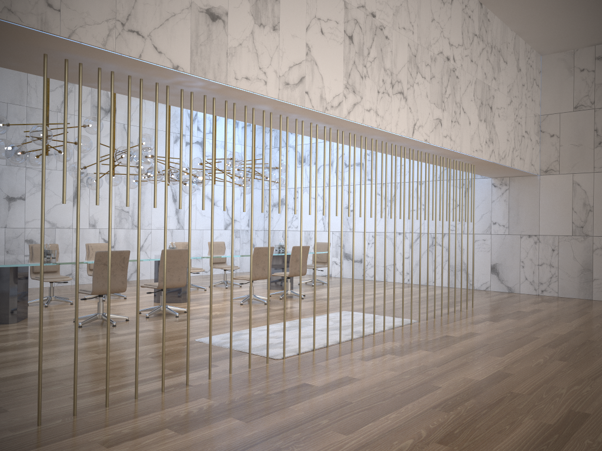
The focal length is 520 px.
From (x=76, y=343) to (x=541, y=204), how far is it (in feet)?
32.3

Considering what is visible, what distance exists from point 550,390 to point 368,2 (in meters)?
4.40

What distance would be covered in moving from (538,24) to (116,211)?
9.63 metres

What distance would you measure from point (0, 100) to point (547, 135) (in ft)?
36.3

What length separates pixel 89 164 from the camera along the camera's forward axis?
11.8 m

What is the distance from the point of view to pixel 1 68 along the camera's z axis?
10348 mm

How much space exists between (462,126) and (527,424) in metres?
5.24

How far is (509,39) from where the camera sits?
943 centimetres

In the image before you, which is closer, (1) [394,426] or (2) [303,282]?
(1) [394,426]

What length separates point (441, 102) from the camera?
7315 millimetres

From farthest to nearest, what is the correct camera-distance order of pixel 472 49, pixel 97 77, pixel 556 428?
pixel 472 49 > pixel 97 77 > pixel 556 428

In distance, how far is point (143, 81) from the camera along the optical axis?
425cm

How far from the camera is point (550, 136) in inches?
423

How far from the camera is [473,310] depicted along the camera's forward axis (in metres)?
8.66

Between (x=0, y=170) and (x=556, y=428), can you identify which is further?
(x=0, y=170)

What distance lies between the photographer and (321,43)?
524 centimetres

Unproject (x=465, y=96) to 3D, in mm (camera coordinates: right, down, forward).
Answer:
(2503, -1966, 7941)

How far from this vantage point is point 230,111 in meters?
5.31

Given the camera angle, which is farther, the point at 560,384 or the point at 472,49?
the point at 472,49

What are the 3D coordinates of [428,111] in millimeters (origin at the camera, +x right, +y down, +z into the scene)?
(1713, -1539, 7019)

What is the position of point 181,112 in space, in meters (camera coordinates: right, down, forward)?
(-0.98, -0.93, 4.27)

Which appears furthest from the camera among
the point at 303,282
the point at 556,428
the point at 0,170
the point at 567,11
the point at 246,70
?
the point at 303,282

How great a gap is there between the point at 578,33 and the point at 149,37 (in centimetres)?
883
